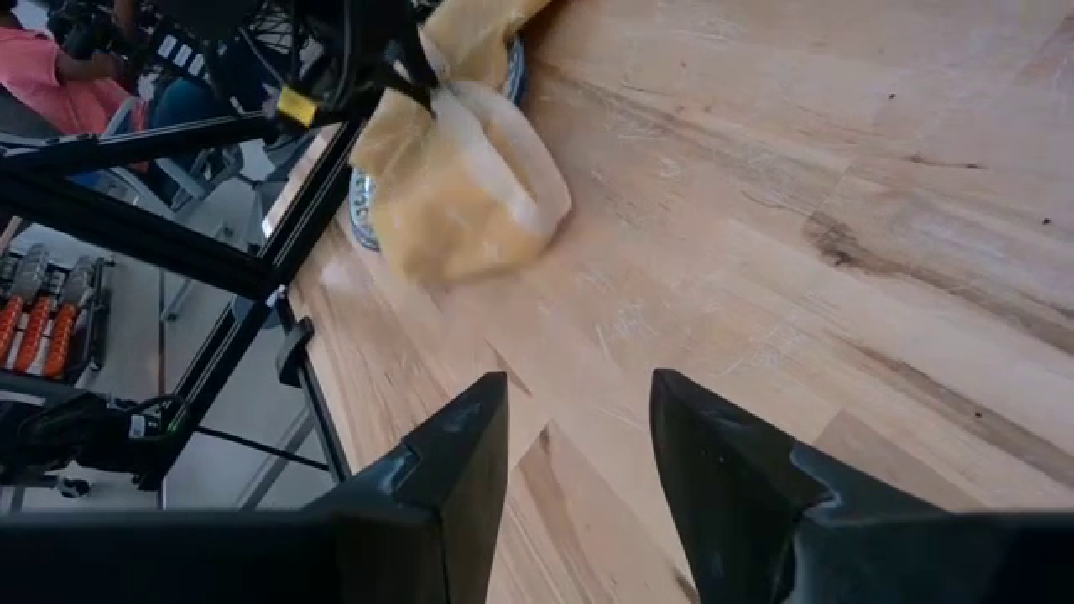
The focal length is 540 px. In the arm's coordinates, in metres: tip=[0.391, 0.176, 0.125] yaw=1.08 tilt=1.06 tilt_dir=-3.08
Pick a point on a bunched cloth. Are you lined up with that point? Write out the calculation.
Bunched cloth: pixel (462, 177)
Where the gripper would land, going straight down: (810, 474)
Offset right in the picture: about -0.148 m
Offset up in the picture: about 0.187 m
Picture right, in the arm's axes = (cos(yaw), sin(yaw)) = (cos(1.08), sin(1.08)) = (0.471, 0.882)
Picture up, in the arm's axes = (-sin(yaw), cos(yaw)) = (-0.882, 0.471)
Move = offset right * picture right + offset up * picture up = -0.148 * (0.471, 0.882) + 0.187 * (-0.882, 0.471) = (-0.235, -0.042) m
Goal = tip + move = (0.391, 0.176) + (-0.235, -0.042) = (0.156, 0.134) m
Length of the move = sqrt((-0.235)^2 + (-0.042)^2) = 0.239 m
Lined up (within 0.02 m)? 0.239 >= 0.02, so no
